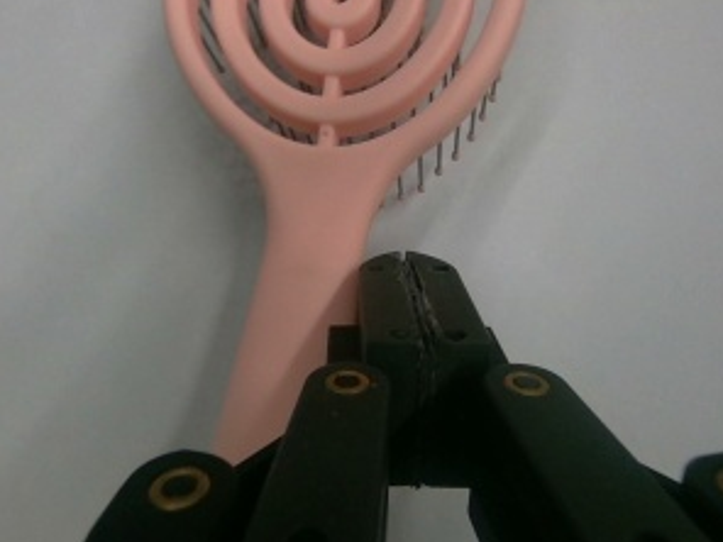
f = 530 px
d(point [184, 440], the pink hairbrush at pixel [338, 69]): 9 cm.
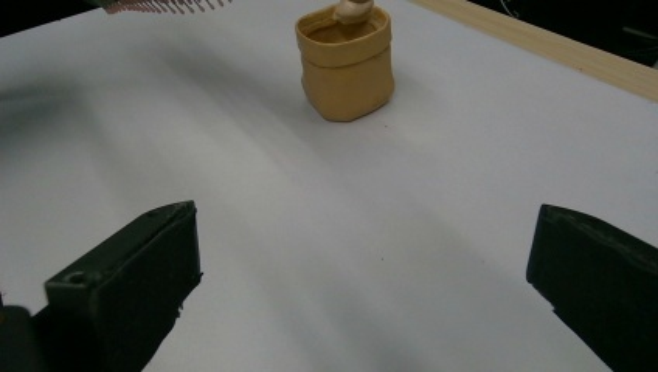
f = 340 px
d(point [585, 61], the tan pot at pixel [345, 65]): 27 cm.
